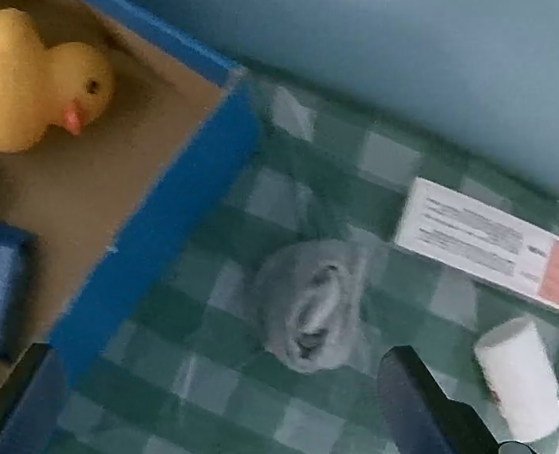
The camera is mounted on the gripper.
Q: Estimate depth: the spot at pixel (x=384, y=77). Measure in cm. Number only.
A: 26.2
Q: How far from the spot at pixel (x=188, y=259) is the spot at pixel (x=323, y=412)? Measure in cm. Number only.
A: 12.4
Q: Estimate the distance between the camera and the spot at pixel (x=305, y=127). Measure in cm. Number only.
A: 29.9
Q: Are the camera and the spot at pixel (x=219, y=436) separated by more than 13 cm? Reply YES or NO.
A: YES
